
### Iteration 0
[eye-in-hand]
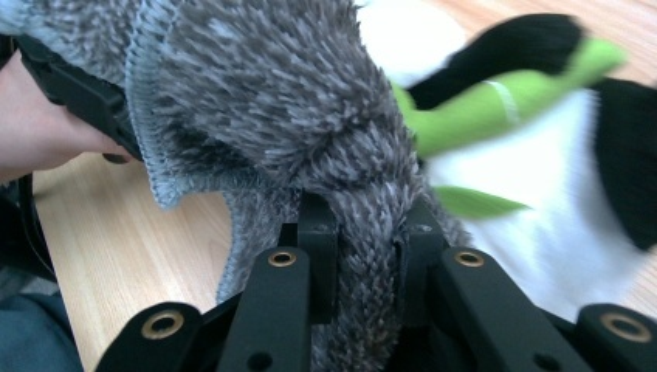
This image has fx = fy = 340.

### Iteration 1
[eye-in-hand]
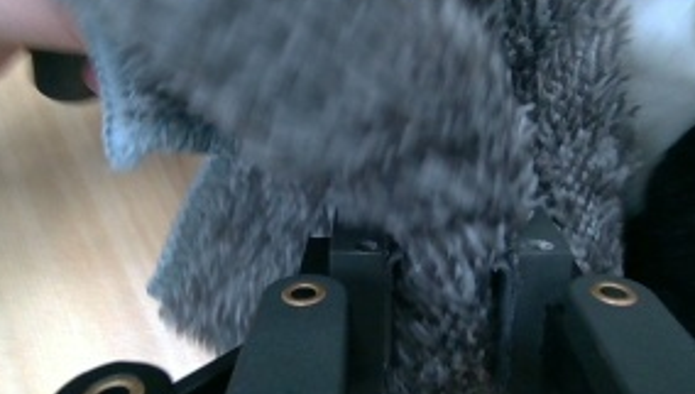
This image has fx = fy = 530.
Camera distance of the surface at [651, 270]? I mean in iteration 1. I'd estimate 14.8 cm.
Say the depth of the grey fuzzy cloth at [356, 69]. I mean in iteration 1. Roughly 7.5 cm from the viewpoint.
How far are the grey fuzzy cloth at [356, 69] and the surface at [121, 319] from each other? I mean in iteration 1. Looks like 16.7 cm.
